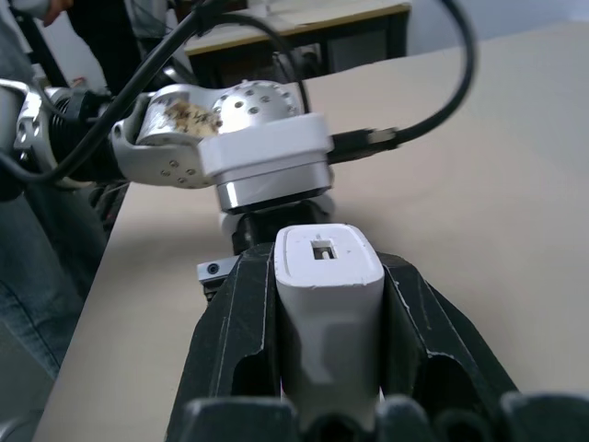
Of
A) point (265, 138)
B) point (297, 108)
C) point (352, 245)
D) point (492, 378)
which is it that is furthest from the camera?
point (297, 108)

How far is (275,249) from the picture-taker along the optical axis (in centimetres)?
8.1

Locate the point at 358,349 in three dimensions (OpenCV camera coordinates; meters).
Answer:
(0.013, 0.025, 0.071)

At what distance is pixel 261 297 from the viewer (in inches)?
2.65

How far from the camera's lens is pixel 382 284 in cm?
7.0

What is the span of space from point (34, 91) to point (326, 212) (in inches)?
8.02

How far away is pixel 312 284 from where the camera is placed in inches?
2.62

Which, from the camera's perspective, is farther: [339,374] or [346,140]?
[346,140]

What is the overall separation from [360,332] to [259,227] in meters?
0.112

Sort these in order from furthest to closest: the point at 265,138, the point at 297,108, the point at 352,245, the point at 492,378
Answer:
the point at 297,108, the point at 265,138, the point at 352,245, the point at 492,378

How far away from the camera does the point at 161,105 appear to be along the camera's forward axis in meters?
0.228

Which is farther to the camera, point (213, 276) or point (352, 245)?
point (213, 276)

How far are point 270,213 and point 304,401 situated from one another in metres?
0.116

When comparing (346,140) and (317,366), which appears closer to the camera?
(317,366)

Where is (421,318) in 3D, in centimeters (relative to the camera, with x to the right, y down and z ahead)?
(2.3, 1.7, 6.3)

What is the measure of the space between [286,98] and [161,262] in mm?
159

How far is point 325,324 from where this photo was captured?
0.224 ft

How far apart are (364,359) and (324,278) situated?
0.019m

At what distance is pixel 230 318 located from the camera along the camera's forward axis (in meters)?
0.063

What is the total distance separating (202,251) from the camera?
11.36 inches

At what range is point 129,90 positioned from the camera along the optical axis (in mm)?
150

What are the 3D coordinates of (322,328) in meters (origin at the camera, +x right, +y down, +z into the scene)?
(0.006, 0.020, 0.069)
